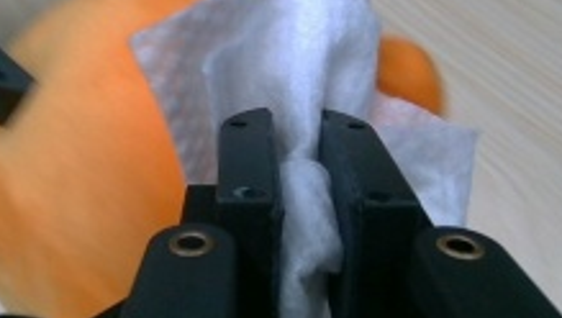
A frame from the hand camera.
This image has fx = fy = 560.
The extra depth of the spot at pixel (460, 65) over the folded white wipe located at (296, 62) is 15.2 cm.
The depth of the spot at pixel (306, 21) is 12.3 cm.
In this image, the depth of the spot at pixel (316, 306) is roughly 8.7 cm.
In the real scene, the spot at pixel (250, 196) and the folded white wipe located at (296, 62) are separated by 4.5 cm, point to point.
